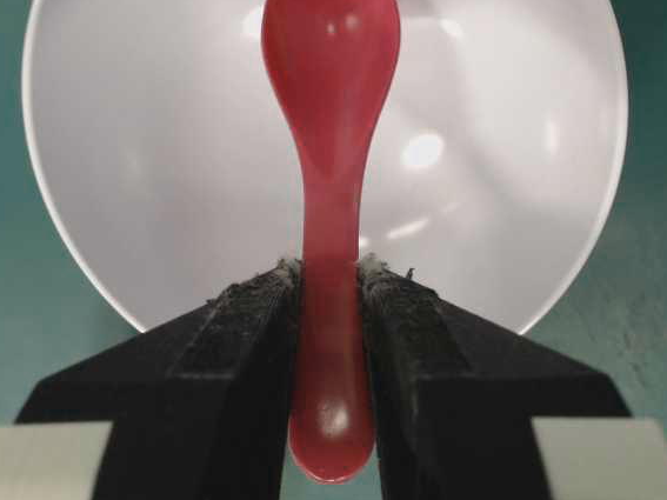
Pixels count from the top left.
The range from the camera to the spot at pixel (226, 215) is 24 cm.
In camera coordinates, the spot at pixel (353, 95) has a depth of 17 cm.
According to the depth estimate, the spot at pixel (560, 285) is 19 cm from the camera.
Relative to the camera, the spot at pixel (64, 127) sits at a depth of 20 cm.
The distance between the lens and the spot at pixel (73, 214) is 21 cm.
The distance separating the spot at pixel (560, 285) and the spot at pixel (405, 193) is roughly 7 cm.
